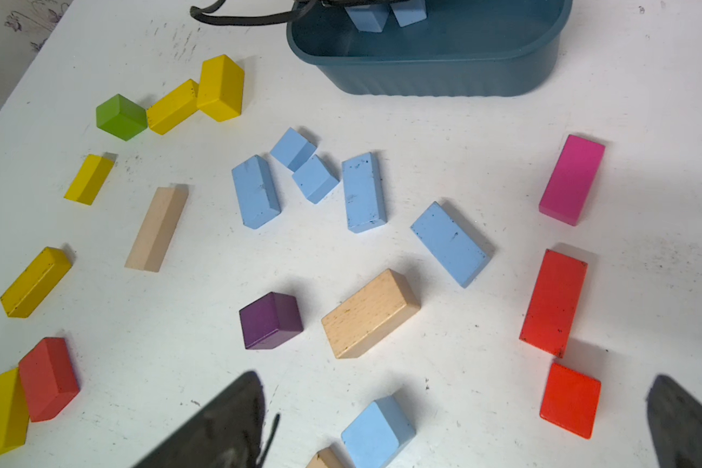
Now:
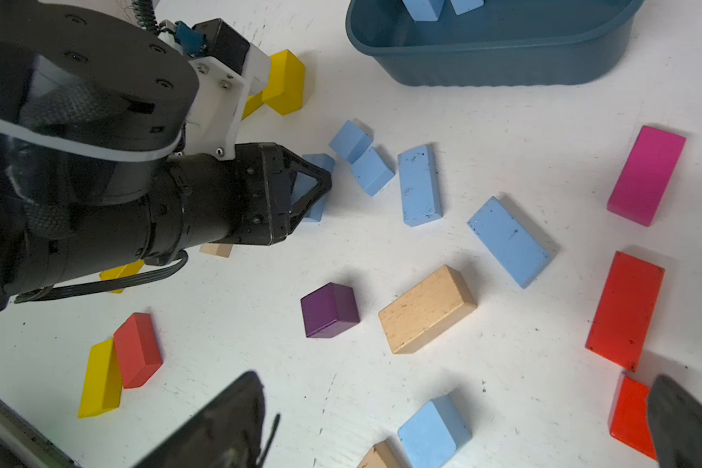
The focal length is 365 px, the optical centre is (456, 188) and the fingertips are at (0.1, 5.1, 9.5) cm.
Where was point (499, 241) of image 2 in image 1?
[441, 244]
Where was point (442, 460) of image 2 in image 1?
[385, 458]
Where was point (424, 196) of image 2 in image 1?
[368, 202]
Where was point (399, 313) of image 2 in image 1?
[342, 318]
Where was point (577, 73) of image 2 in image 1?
[512, 85]
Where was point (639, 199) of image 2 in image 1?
[566, 201]
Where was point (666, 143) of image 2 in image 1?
[589, 150]
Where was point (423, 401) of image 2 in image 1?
[366, 403]
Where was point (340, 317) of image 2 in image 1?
[282, 326]
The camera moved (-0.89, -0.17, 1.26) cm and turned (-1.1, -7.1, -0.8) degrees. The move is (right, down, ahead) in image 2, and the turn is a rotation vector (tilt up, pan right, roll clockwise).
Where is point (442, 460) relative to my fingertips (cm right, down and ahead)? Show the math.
Same point in image 1: (385, 458)
Lens distortion: small
Corrected for the turn = (385, 458) rotated by (1.1, 7.1, 0.8) degrees = (428, 442)
Disparity in y = 442 − 460 = -18 px
Pixels from centre = 442 − 188 = 254 px
Depth = (focal length × move down − pixels from centre × move ahead) ÷ disparity = (365 × (-0.17) − 254 × 1.26) ÷ (-18) = (-62.05 − 320.04) ÷ (-18) = -382.09 ÷ (-18) = 21.2 cm
Right of the camera ≈ -0.8 cm
Down from the camera ≈ 14.8 cm
From the fingertips = (right, down, depth) − fingertips = (-0.8, 14.8, 21.2) − (0.1, 5.1, 9.5) = (-0.9, 9.7, 11.7) cm
Would the fingertips close on that exact spot? no
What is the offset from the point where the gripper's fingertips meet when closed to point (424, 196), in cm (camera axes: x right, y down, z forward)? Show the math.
Same point in image 1: (368, 202)
Lens distortion: small
Corrected for the turn = (368, 202) rotated by (1.1, 7.1, 0.8) degrees = (415, 194)
Disparity in x = 415 − 424 = -9 px, too small to triangulate
Depth by eye ≈ 29.5 cm
Right of the camera = (x − centre x) × depth ÷ focal length = (424 − 456) × 29.5 ÷ 365 = -2.6 cm
Down from the camera = (y − centre y) × depth ÷ focal length = (196 − 188) × 29.5 ÷ 365 = 0.6 cm
From the fingertips = (right, down, depth) − fingertips = (-2.6, 0.6, 29.5) − (0.1, 5.1, 9.5) = (-2.7, -4.5, 20.0) cm
Would the fingertips close on that exact spot? no
